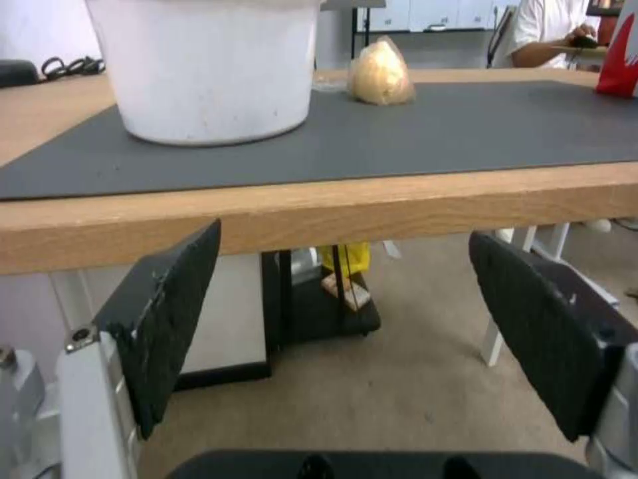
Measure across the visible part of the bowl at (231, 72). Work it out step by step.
Real span ~ 18.9 cm
Edges: (107, 72), (313, 72)
Span in the image = 313 - 107 = 206 px
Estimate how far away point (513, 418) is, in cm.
102.8
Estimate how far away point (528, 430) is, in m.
0.996
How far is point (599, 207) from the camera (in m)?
0.255
